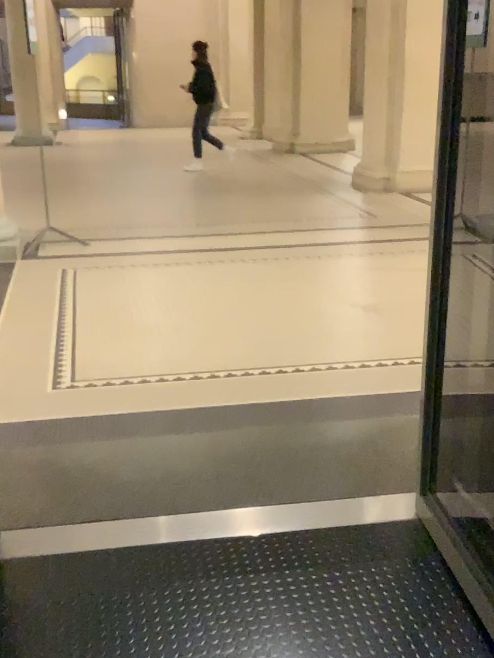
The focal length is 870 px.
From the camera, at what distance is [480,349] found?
4.25 metres

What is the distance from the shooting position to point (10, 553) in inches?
99.5

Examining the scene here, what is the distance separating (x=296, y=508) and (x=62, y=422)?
3.73 feet

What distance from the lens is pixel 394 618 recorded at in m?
2.27

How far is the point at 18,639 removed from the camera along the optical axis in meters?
2.18

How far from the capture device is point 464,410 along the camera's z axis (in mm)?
3462

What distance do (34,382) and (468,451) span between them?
6.30 ft

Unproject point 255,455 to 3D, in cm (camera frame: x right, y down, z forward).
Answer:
(3, 46, 320)

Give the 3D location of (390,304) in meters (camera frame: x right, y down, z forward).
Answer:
(0.81, -0.14, 4.94)

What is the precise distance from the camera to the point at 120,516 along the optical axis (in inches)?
108

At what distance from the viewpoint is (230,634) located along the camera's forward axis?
2202 mm

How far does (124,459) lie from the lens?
3.17 metres

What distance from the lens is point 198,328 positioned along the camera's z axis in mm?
4590

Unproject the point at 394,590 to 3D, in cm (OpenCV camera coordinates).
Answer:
(40, 71, 238)
